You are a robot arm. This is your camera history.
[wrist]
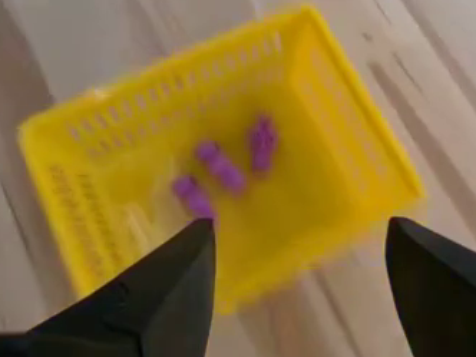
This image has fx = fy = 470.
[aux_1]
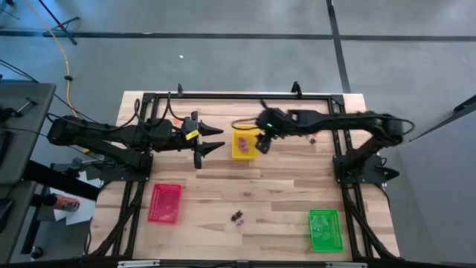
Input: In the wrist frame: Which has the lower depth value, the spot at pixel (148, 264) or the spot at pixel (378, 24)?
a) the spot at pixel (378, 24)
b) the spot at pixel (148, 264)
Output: b
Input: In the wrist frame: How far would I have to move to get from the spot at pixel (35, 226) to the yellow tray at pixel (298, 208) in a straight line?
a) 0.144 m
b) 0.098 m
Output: a
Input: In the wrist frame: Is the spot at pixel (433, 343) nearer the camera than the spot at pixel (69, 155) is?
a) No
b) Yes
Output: b
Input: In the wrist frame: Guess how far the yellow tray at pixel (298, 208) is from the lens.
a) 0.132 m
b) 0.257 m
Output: b
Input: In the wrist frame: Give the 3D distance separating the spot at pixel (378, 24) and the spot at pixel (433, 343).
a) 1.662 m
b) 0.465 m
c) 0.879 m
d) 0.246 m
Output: d
